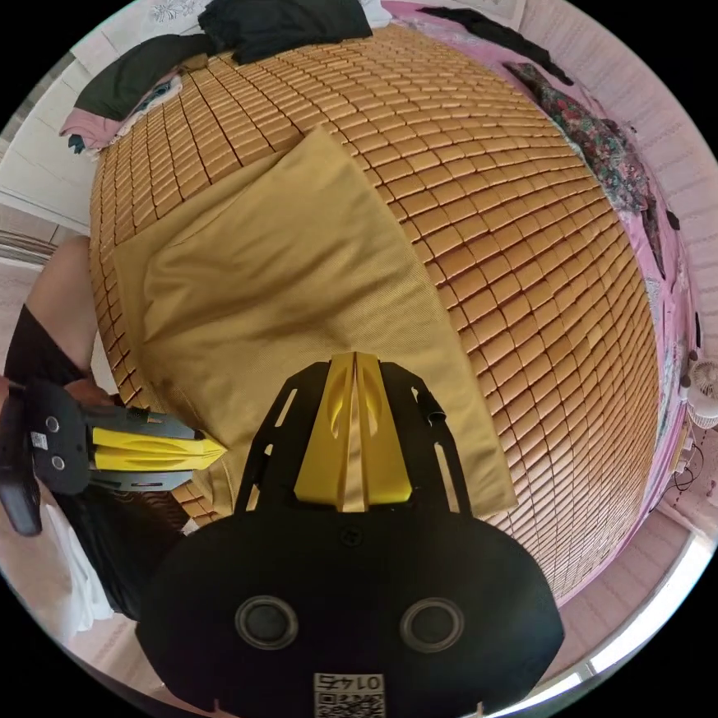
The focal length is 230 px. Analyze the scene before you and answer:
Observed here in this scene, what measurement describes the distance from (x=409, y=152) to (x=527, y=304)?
0.198m

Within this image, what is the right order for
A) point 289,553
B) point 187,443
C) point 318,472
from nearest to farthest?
1. point 289,553
2. point 318,472
3. point 187,443

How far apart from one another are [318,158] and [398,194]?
0.087 meters

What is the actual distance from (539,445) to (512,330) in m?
0.133

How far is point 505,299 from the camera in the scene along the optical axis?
19.3 cm

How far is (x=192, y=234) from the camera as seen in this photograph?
0.552ft

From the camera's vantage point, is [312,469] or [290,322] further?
[290,322]

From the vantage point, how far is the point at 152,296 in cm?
16.9

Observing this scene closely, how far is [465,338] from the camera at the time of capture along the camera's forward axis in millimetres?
193

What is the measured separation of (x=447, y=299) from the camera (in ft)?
0.622

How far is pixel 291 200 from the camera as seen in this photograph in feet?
0.566

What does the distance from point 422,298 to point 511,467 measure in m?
0.199

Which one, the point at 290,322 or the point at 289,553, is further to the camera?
the point at 290,322

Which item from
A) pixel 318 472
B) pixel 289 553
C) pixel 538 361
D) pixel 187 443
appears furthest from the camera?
pixel 538 361

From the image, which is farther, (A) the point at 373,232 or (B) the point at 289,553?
(A) the point at 373,232

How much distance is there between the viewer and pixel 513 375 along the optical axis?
196 millimetres

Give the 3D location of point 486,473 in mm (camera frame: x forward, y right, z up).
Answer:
(194, 127, -114)

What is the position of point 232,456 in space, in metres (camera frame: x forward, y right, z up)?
(0.181, -0.115, -0.089)

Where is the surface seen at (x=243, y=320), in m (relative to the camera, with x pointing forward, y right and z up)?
(0.175, -0.095, 0.032)

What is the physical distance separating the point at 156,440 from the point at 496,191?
1.324 ft

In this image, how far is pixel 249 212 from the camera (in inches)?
6.72

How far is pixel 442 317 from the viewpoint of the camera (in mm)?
186

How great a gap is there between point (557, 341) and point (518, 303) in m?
0.068
